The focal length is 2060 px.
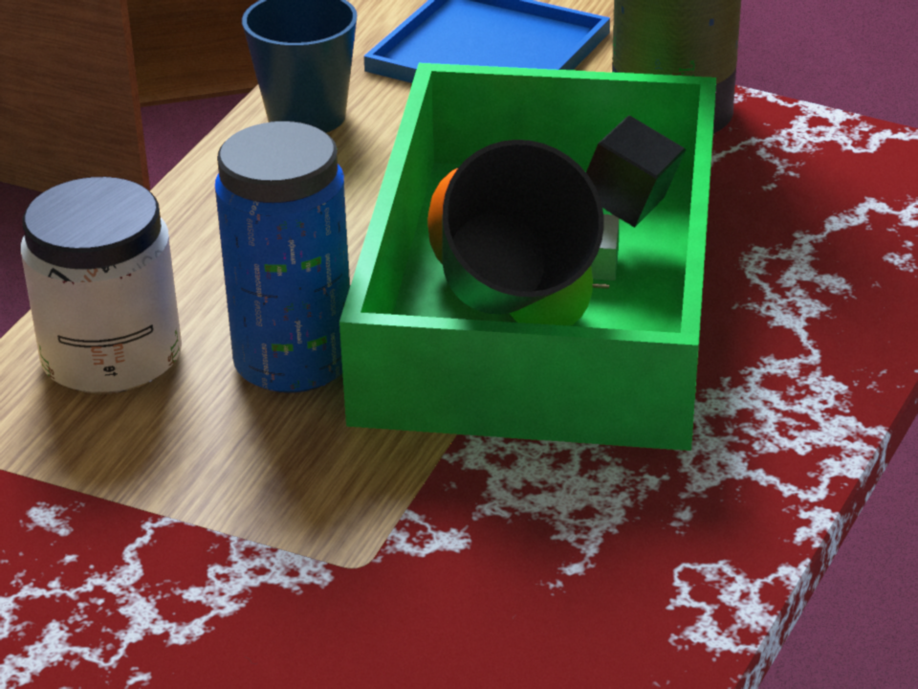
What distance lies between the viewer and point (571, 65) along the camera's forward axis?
1.528 metres

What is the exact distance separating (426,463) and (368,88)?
43.4 centimetres

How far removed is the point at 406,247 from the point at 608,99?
17.6 centimetres

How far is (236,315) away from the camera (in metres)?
1.201

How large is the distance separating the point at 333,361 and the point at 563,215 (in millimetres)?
161

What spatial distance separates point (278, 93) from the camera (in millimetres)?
1441

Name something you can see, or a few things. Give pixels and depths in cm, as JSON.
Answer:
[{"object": "jar", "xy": [100, 285], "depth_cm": 117.5}]

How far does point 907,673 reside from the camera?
1986 millimetres

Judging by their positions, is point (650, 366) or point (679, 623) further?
point (650, 366)

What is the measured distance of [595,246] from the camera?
1.142 m

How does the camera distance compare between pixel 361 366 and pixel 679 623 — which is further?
pixel 361 366

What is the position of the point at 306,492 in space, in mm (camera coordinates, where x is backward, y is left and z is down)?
(-1153, 85, 83)

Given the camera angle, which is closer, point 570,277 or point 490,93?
point 570,277

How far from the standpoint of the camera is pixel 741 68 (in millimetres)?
2946

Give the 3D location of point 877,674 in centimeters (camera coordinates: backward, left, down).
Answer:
(-198.6, -40.3, 31.7)

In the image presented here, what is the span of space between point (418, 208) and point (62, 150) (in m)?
1.381

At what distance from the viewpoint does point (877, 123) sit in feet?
4.805

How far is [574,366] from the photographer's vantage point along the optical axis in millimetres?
1151
